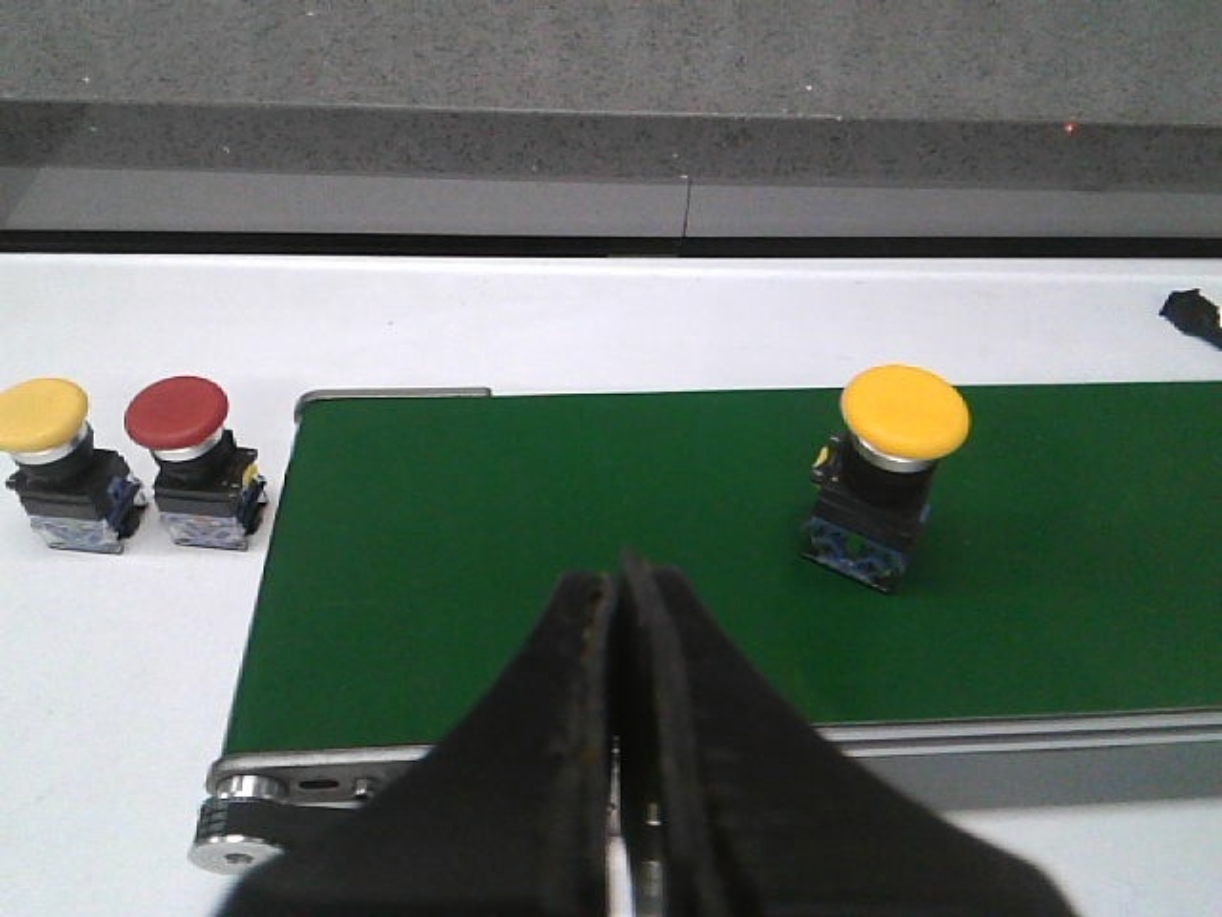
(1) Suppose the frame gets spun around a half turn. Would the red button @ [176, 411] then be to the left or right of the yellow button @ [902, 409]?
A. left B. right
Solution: B.
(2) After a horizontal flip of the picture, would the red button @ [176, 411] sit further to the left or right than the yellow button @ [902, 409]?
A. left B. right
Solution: B.
